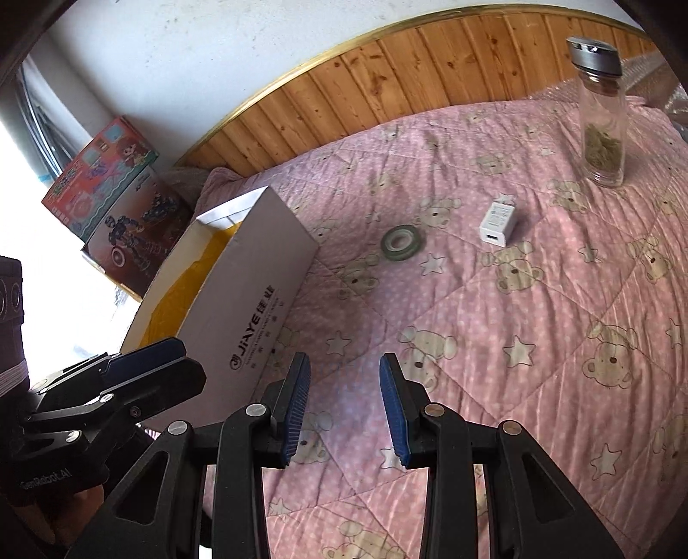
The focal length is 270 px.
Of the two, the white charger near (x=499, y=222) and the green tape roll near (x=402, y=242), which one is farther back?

the green tape roll

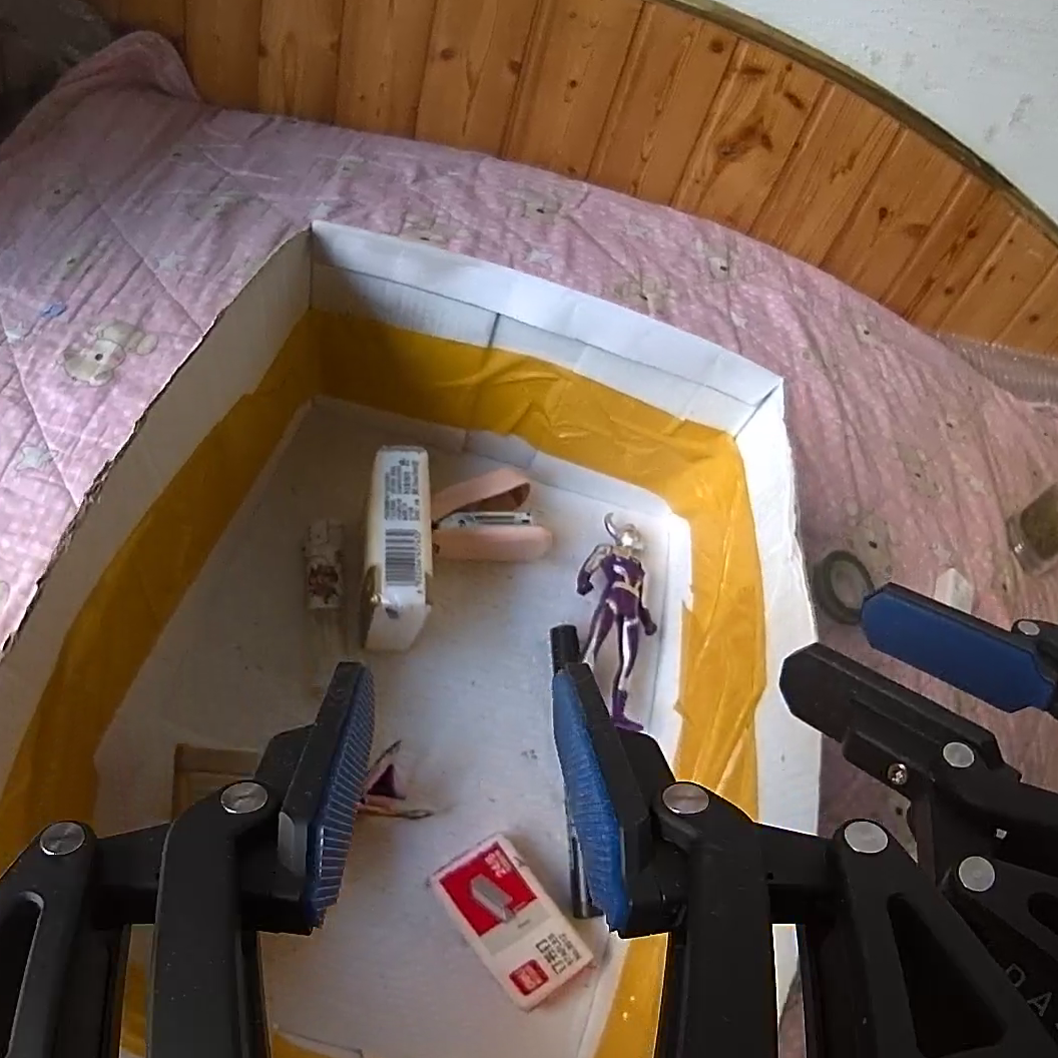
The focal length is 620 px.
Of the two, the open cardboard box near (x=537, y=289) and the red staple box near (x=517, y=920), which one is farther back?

the open cardboard box

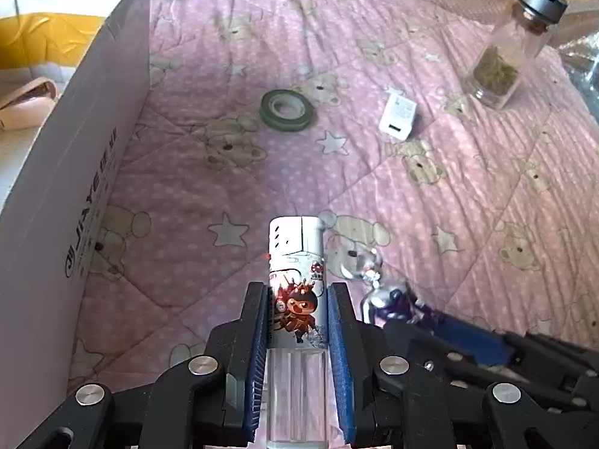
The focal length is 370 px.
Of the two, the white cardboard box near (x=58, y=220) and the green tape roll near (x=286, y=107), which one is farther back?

the green tape roll

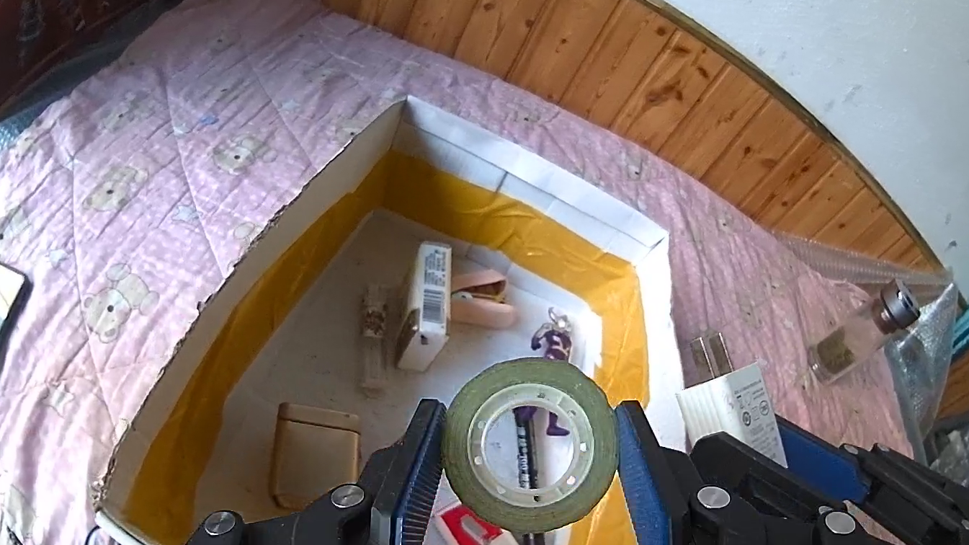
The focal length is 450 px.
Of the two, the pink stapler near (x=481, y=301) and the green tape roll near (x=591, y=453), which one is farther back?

the pink stapler

